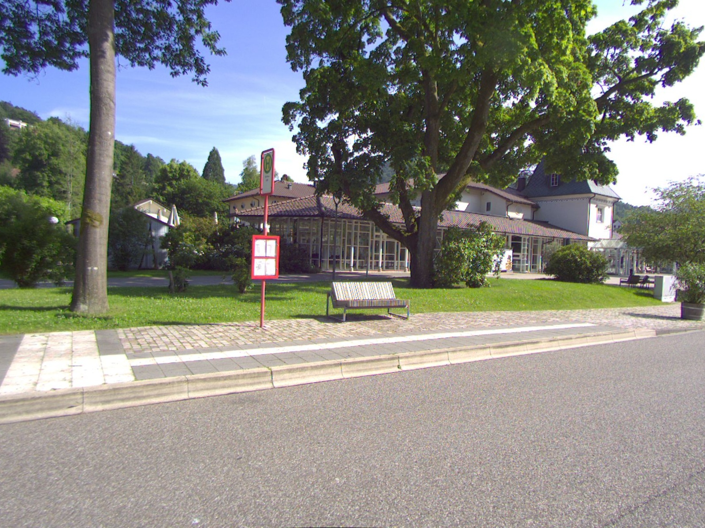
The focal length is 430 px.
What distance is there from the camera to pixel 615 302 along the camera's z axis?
54.4 ft

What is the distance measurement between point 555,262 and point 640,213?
7.13 m

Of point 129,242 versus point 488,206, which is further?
point 488,206

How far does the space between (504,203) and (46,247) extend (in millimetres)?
41442

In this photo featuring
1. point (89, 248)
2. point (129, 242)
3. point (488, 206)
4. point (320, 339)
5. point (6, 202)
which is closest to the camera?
point (320, 339)

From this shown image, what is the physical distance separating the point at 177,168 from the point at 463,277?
2666 inches

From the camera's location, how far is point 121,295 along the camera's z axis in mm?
10198

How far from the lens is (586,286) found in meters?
18.5

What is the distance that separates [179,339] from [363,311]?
4.66 meters

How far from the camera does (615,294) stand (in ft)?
59.9

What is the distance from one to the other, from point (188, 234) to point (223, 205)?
47643mm

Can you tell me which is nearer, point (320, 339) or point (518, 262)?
point (320, 339)

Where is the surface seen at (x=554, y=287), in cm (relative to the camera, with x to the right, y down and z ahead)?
(785, 89, 1724)

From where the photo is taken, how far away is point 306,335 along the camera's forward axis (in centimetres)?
713

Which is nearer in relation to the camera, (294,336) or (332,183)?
(294,336)

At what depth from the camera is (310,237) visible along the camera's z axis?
28.3 metres

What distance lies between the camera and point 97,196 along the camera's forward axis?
26.4ft

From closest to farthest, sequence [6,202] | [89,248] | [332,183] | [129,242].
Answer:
[89,248]
[332,183]
[6,202]
[129,242]

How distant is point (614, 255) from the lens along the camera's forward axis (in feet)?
148

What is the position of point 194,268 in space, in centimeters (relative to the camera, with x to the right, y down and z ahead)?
(-847, 22, 2282)

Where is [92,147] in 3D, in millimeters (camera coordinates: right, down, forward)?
(-4879, -2097, 7951)

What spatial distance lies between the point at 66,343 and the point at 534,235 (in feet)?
140

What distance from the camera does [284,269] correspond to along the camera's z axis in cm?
2433
